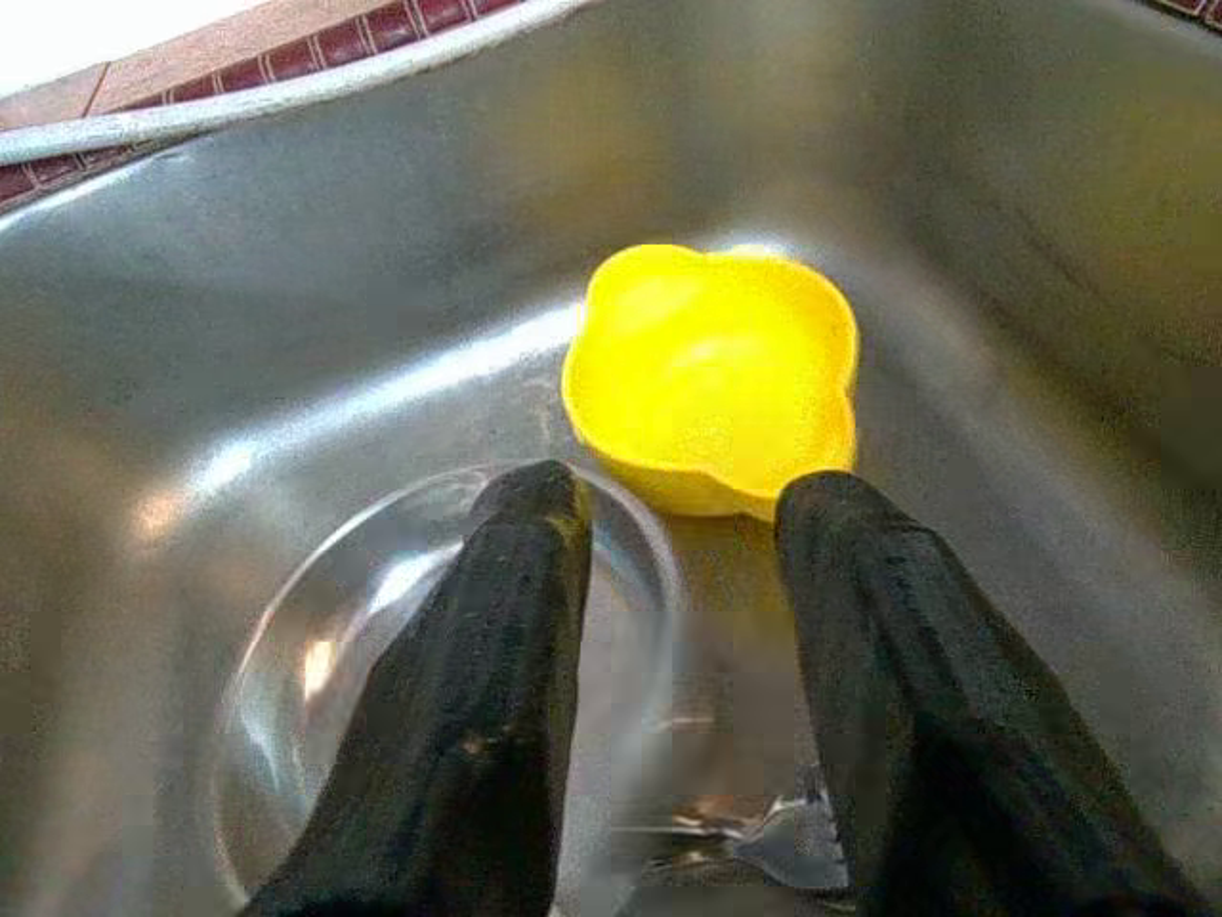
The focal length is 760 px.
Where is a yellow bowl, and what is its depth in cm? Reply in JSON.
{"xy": [716, 373], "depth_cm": 30.2}
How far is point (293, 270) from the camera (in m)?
0.300
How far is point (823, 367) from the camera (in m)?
0.278
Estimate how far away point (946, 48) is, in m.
0.256
